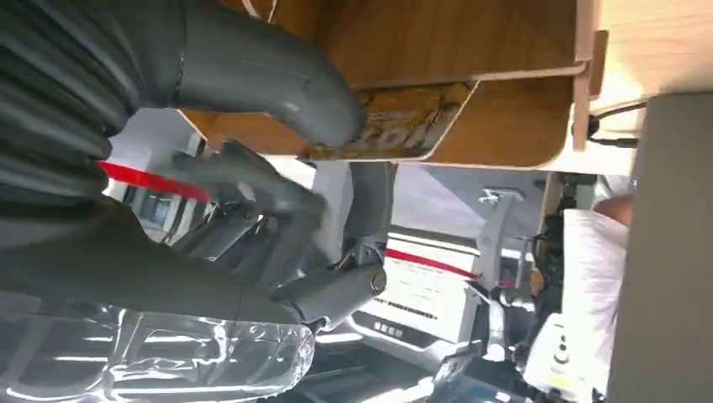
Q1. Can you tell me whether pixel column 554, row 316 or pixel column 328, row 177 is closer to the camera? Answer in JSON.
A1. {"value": "pixel column 328, row 177"}

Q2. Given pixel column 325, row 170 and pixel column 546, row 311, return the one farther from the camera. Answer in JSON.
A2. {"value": "pixel column 546, row 311"}

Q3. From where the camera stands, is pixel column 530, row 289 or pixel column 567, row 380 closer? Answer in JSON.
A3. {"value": "pixel column 567, row 380"}

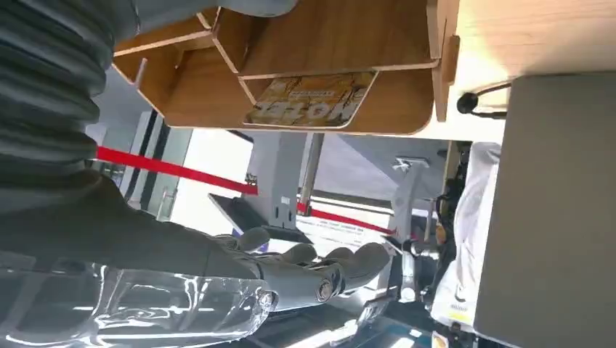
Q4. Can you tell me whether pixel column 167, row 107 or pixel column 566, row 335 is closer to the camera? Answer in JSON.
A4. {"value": "pixel column 566, row 335"}

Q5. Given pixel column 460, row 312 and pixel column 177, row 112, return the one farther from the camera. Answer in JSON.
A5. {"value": "pixel column 460, row 312"}

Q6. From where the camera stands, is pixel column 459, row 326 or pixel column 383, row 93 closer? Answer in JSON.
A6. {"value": "pixel column 383, row 93"}

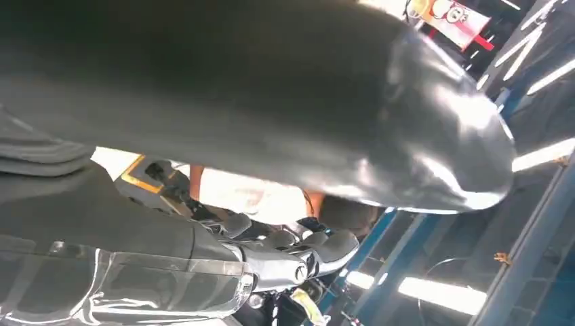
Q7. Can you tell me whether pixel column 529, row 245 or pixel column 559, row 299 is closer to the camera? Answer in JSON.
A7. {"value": "pixel column 559, row 299"}

